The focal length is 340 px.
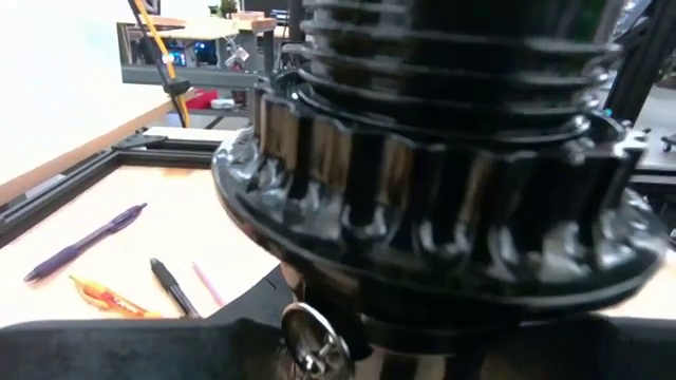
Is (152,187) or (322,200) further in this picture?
(152,187)

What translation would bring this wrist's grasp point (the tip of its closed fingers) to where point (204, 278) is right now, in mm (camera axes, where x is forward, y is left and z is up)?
(196, 133, -58)

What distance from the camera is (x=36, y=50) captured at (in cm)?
58.9

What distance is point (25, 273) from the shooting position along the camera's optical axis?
30.3cm

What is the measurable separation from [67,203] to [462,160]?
0.495 metres

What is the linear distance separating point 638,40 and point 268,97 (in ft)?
1.799

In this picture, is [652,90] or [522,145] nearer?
[522,145]

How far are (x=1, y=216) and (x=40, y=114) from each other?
391 millimetres

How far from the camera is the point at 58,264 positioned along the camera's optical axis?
1.015ft

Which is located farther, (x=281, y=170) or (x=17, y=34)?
(x=17, y=34)

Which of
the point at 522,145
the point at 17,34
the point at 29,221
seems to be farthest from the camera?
the point at 17,34

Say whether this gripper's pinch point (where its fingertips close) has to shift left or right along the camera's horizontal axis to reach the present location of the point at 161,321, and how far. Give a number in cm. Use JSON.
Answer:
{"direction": "left", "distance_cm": 2.9}

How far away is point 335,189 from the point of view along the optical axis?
6.0cm

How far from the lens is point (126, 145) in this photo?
520mm

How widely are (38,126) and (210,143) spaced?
30.2cm

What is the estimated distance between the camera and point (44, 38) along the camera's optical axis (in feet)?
1.947

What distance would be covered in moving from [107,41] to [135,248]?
56.4 centimetres

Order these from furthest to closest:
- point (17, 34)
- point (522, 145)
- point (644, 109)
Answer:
point (17, 34)
point (644, 109)
point (522, 145)

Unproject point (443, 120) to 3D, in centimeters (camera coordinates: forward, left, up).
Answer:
(5.5, -1.6, 1.2)

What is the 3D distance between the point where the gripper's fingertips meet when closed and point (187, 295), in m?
0.239

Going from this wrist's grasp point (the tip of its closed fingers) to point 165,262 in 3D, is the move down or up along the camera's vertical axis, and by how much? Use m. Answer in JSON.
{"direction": "down", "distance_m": 0.048}

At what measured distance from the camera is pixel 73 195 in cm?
41.4

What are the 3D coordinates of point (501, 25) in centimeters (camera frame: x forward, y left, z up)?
(5.0, -2.4, 2.5)

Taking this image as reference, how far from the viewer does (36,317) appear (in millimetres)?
264

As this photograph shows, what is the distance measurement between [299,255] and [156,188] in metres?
0.457

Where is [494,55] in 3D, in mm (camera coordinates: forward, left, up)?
(51, -23, 21)

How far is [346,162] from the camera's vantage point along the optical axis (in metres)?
0.057
